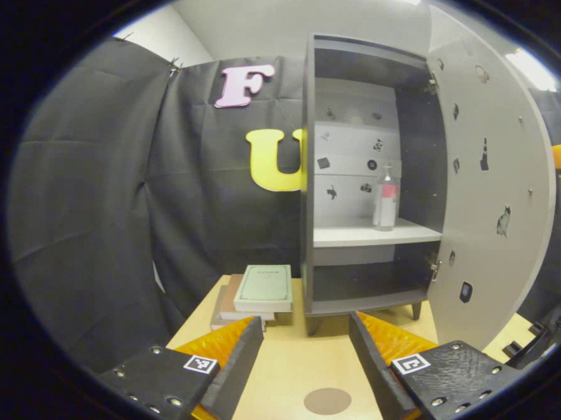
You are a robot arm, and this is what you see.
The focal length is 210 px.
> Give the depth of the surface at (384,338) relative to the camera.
Its depth is about 8.8 cm.
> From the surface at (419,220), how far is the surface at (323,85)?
About 67.0 cm, straight-line.
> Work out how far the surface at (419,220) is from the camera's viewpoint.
Estimated at 53.5 cm.
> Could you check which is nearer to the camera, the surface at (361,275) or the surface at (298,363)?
The surface at (298,363) is the nearer one.
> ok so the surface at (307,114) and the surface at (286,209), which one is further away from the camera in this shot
I think the surface at (286,209).
